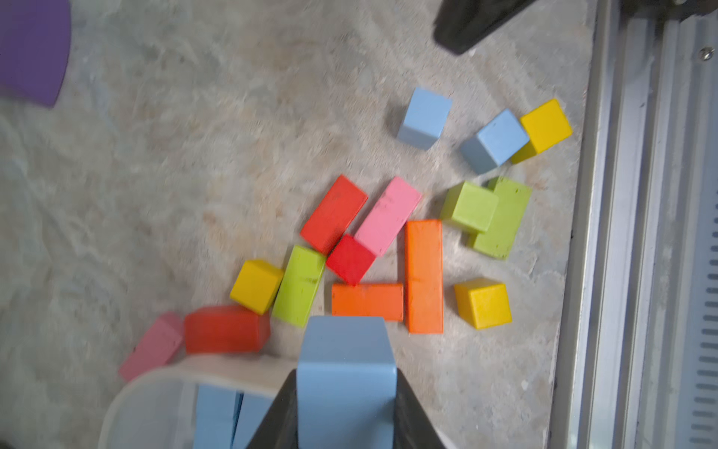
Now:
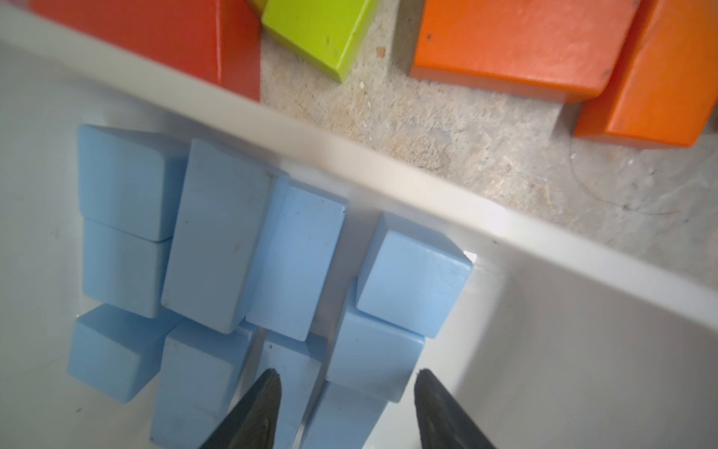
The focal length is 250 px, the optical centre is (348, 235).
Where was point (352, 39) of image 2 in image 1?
[306, 317]
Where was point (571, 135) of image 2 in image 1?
[405, 329]
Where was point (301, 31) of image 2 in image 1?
[286, 317]
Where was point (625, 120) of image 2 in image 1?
[415, 329]
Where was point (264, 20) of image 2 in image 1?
[271, 316]
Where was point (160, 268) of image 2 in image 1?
[232, 436]
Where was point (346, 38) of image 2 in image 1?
[304, 318]
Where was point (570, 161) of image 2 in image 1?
[408, 339]
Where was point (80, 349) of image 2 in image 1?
out of view
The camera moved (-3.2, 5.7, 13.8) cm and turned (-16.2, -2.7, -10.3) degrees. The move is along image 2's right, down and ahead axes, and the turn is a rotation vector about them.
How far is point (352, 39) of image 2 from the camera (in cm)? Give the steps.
In image 1: (306, 317)
Lens distortion: small, but non-square pixels can throw off triangulation
Depth by eye ≈ 8.1 cm
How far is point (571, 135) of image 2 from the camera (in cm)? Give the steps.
In image 1: (405, 329)
Lens distortion: small
With the camera's turn undone = (405, 329) rotated by (16.2, 2.7, 10.3) degrees = (403, 264)
Disparity in x = 403 - 571 = -168 px
Pixels from centre = 403 - 348 = 55 px
Depth = (focal length × move right - pixels from centre × move ahead) / disparity = (250 × (-3.2) - 55 × 13.8) / (-168) = (-800 - 759) / (-168) = -1559 / (-168) = 9.3 cm
